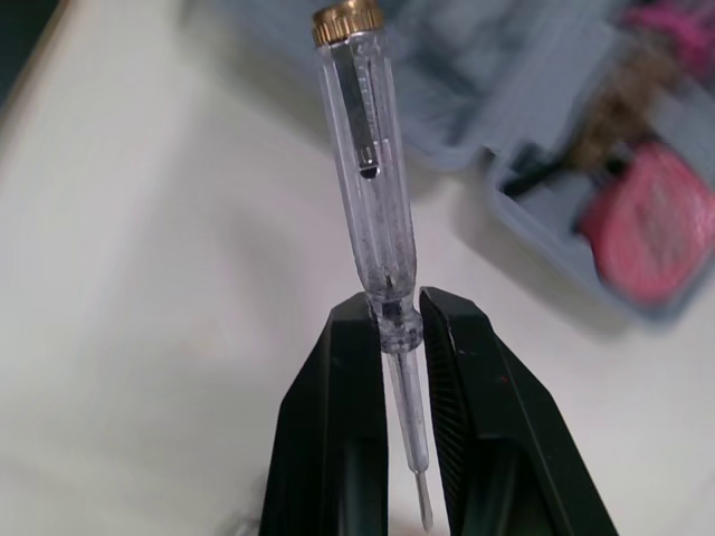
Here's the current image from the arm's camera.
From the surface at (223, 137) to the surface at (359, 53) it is 9.9 centimetres.
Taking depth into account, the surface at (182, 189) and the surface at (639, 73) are 17.6 centimetres apart.
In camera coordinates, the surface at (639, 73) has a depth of 16.4 centimetres.
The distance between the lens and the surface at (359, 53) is 6.9 centimetres.
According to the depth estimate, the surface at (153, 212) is 15.8 centimetres from the camera.
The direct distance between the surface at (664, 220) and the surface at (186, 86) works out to 19.0 centimetres.
